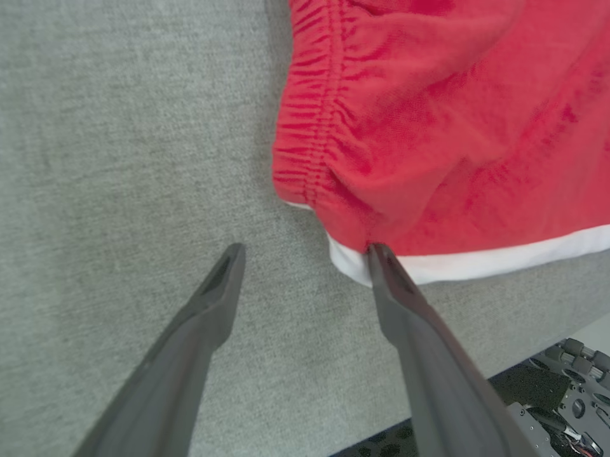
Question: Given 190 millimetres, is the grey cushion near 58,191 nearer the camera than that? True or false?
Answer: true

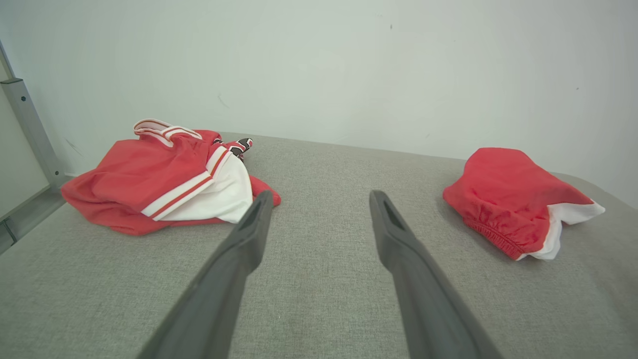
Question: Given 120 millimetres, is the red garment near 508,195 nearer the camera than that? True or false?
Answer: false

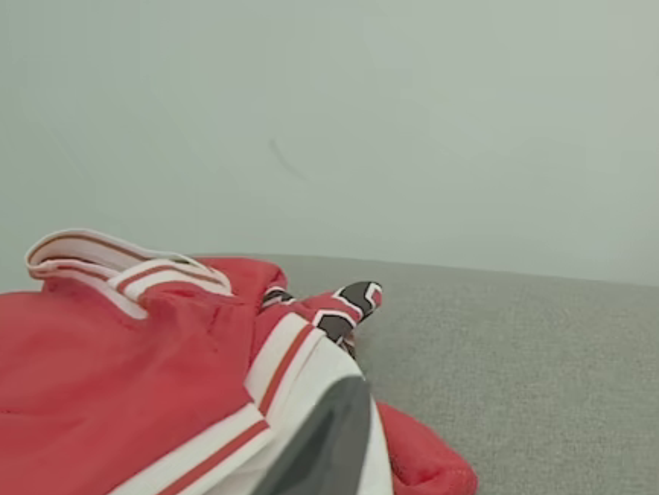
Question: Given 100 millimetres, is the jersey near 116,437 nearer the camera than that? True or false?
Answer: false

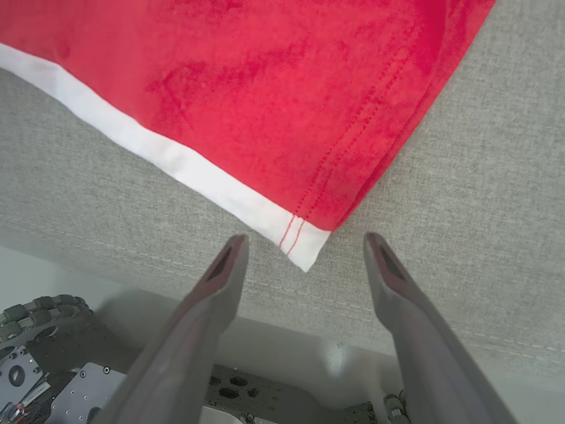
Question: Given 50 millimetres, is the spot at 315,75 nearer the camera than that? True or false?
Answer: false

